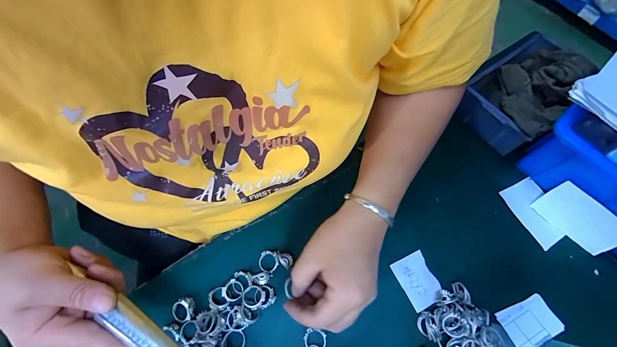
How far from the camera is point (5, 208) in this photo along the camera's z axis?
0.784 feet

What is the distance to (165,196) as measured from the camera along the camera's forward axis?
20.6 centimetres

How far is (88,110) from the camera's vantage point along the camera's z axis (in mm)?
148

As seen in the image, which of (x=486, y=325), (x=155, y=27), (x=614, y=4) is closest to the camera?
(x=155, y=27)

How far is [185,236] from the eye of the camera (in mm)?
330

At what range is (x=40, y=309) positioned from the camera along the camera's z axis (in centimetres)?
20.1

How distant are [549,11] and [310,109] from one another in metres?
2.221

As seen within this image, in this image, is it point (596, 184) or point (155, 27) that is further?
point (596, 184)

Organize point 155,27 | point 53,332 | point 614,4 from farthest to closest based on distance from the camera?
point 614,4 → point 53,332 → point 155,27

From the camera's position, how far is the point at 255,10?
0.435 feet

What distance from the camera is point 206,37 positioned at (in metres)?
0.138

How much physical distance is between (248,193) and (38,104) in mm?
137

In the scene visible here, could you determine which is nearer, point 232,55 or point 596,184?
point 232,55

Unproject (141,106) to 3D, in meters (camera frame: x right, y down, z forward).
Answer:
(-0.100, -0.040, 0.160)

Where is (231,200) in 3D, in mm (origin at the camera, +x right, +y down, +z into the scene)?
(-66, 23, 228)

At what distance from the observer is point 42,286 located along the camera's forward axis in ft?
0.646

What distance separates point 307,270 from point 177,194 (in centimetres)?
12.6

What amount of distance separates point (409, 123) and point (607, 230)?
0.231m

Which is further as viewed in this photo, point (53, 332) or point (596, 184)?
point (596, 184)

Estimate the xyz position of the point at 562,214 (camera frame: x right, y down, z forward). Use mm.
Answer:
(282, 45, 296)

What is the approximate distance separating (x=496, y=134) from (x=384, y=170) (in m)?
0.165

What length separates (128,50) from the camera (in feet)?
0.447

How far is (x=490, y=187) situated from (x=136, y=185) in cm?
36.8
